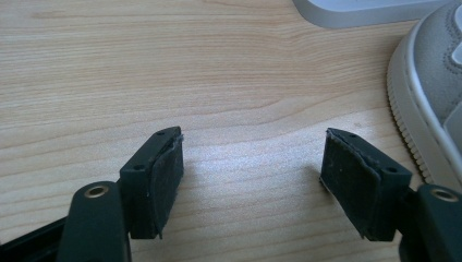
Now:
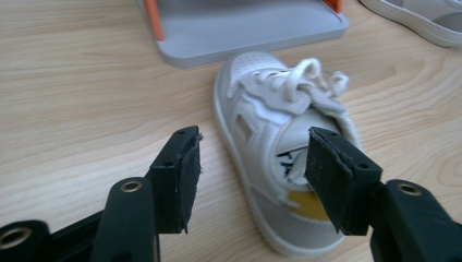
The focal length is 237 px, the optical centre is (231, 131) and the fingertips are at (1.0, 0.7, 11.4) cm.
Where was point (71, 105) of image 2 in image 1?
[186, 63]
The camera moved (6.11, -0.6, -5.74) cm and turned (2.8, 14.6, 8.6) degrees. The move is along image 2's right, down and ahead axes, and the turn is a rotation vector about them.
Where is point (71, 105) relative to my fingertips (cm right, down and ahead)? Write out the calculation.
Same point in image 1: (186, 63)
Lens distortion: small
Corrected for the turn = (186, 63) rotated by (-2.8, -14.6, -8.6) degrees = (110, 83)
Disparity in x = 110 - 71 = 39 px
Pixels from centre = 110 - 231 = -121 px
Depth = (focal length * move right - pixels from centre * move ahead) / disparity = (237 * 6.11 - (-121) * (-5.74)) / 39 = (1448.07 - 694.54) / 39 = 753.53 / 39 = 19.3 cm
Right of the camera = (x - centre x) * depth / focal length = (71 - 231) * 19.3 / 237 = -13.0 cm
Down from the camera = (y - centre y) * depth / focal length = (105 - 131) * 19.3 / 237 = -2.1 cm
From the fingertips = (right, down, depth) - fingertips = (-13.0, -2.1, 19.3) - (1.0, 0.7, 11.4) = (-14.0, -2.8, 7.9) cm
Between the fingers? no
